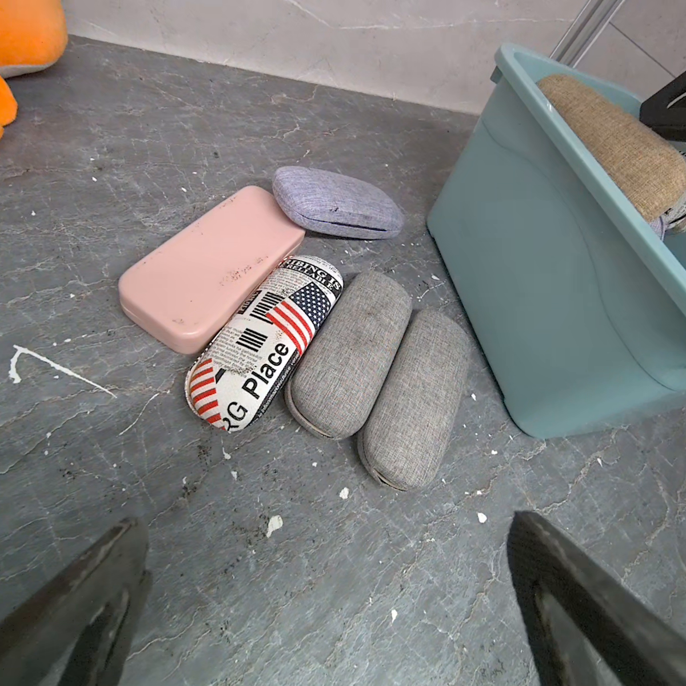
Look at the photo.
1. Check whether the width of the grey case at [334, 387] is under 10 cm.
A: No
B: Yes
B: Yes
